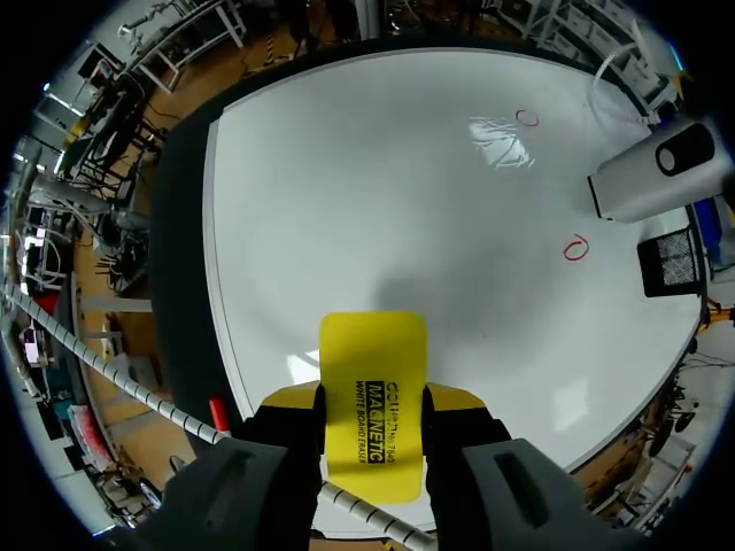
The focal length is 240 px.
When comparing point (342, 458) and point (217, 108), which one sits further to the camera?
point (217, 108)

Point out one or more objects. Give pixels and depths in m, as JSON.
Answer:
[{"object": "yellow eraser", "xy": [373, 343], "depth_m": 0.098}]

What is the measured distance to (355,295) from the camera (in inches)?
7.48

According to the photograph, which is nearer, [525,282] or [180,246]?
[525,282]

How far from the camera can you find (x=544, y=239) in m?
0.180

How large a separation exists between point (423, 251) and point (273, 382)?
6.73 inches

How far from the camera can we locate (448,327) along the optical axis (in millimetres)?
181

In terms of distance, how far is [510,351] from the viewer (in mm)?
174

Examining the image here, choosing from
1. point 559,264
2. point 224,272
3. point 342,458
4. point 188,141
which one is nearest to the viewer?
point 342,458

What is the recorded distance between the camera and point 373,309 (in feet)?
0.616

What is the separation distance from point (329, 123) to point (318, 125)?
0.011m

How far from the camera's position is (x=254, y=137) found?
0.218 m

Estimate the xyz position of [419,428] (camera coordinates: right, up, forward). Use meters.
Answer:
(0.020, -0.064, 0.090)

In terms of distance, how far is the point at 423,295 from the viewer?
186 mm

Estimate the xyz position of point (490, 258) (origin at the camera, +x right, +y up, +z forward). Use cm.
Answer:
(9.7, 1.8, 18.3)

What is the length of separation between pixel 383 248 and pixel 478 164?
0.122 meters

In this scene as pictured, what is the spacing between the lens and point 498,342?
0.578ft

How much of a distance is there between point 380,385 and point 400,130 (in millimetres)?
219
